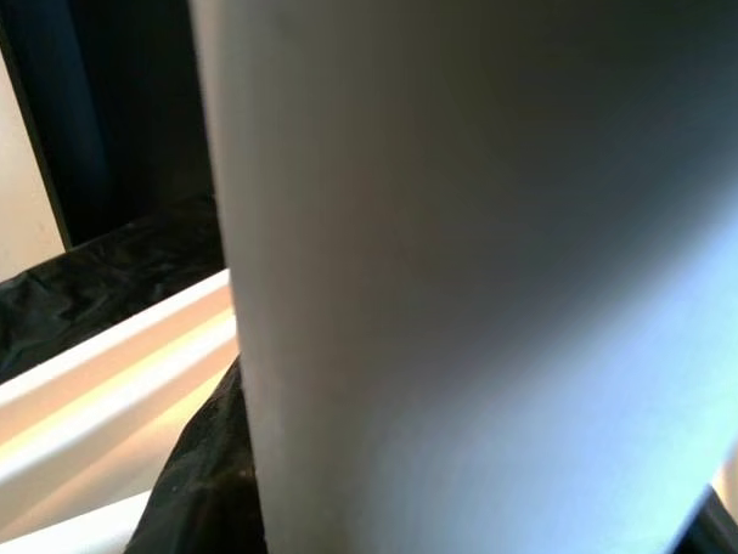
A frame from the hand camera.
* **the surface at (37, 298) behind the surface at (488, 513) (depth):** 13.6 in.
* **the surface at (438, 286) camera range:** 1.9 in.
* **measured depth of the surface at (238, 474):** 2.5 in.
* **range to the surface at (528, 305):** 1.9 in.
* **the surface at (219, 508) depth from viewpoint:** 2.4 in.
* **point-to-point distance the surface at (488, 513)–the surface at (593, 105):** 1.8 in.
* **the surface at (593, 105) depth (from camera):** 1.7 in.
